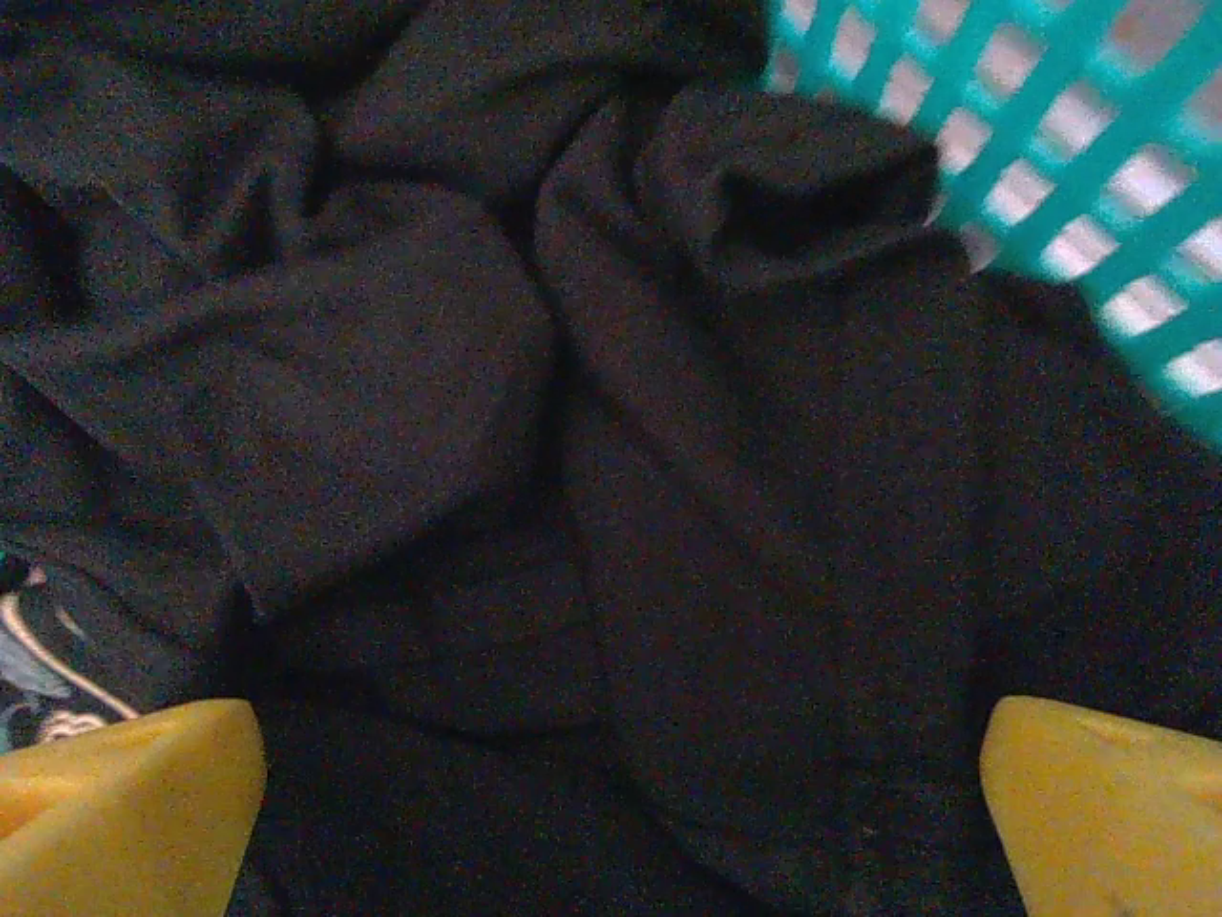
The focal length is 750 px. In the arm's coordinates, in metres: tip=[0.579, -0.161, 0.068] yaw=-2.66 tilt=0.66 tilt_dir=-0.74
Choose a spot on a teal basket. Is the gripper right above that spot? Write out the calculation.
Teal basket: at (1070, 151)
Going straight down, the gripper lands at: (662, 701)
Offset right in the picture ≈ 0.057 m
Offset up in the picture ≈ 0.070 m
Picture right, in the arm's axes = (cos(yaw), sin(yaw)) = (cos(-2.66), sin(-2.66)) = (-0.886, -0.463)
Picture up, in the arm's axes = (-sin(yaw), cos(yaw)) = (0.463, -0.886)
Move = offset right * picture right + offset up * picture up = 0.057 * (-0.886, -0.463) + 0.070 * (0.463, -0.886) = (-0.018, -0.088) m
Goal = tip + move = (0.579, -0.161) + (-0.018, -0.088) = (0.561, -0.249) m
Distance to move = sqrt((-0.018)^2 + (-0.088)^2) = 0.090 m
Lined up (within 0.02 m)? 0.090 >= 0.02, so no
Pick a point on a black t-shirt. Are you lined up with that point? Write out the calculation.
Black t-shirt: at (478, 383)
Going straight down, the gripper lands at: (662, 701)
Offset right in the picture ≈ -0.022 m
Offset up in the picture ≈ 0.046 m
Picture right, in the arm's axes = (cos(yaw), sin(yaw)) = (cos(-2.66), sin(-2.66)) = (-0.886, -0.463)
Picture up, in the arm's axes = (-sin(yaw), cos(yaw)) = (0.463, -0.886)
Move = offset right * picture right + offset up * picture up = -0.022 * (-0.886, -0.463) + 0.046 * (0.463, -0.886) = (0.041, -0.031) m
Goal = tip + move = (0.579, -0.161) + (0.041, -0.031) = (0.620, -0.192) m
Distance to move = sqrt(0.041^2 + (-0.031)^2) = 0.051 m
Lined up (within 0.02 m)? 0.051 >= 0.02, so no
